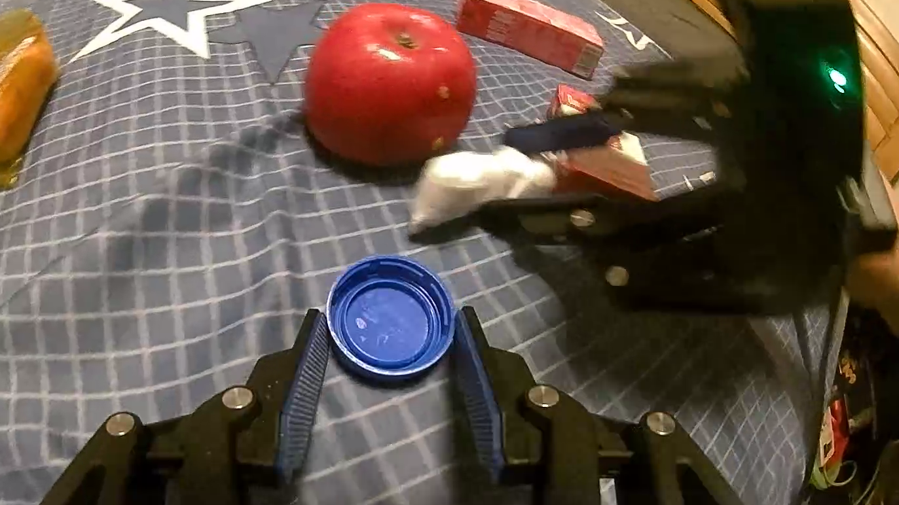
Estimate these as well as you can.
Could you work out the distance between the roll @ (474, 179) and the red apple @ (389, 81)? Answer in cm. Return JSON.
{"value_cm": 5.0}
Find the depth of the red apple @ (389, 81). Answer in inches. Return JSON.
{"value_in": 5.9}
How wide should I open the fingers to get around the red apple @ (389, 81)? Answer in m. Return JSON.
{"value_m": 0.073}
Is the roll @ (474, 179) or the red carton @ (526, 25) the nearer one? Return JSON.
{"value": "roll"}
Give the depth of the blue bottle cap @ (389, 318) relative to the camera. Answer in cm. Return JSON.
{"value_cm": 12.4}
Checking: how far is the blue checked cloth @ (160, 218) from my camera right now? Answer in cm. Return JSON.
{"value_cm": 12.9}
